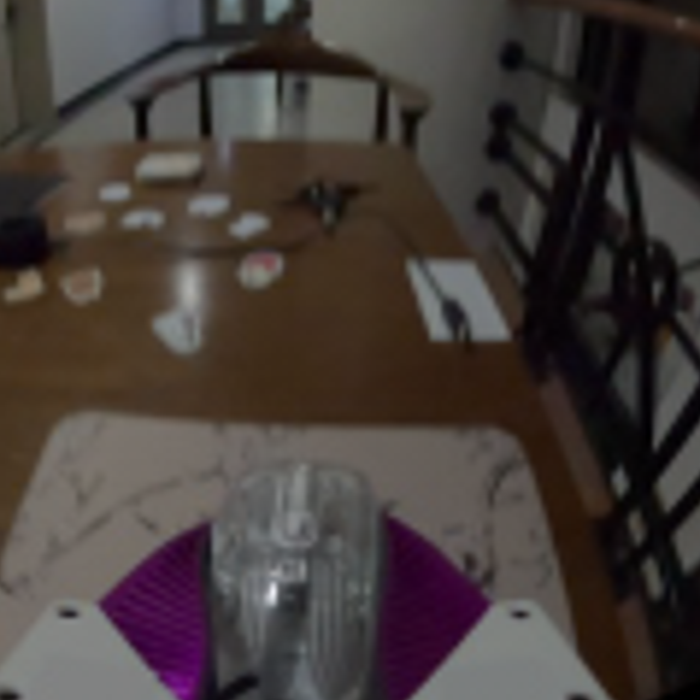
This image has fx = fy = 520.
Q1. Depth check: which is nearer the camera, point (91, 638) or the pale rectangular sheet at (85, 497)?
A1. point (91, 638)

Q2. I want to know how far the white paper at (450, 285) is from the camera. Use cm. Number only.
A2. 40.5

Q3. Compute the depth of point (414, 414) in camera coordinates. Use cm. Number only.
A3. 29.4

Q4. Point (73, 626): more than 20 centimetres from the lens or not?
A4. nope

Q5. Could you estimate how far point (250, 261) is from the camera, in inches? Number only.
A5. 15.9

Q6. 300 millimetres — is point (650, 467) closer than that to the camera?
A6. nope

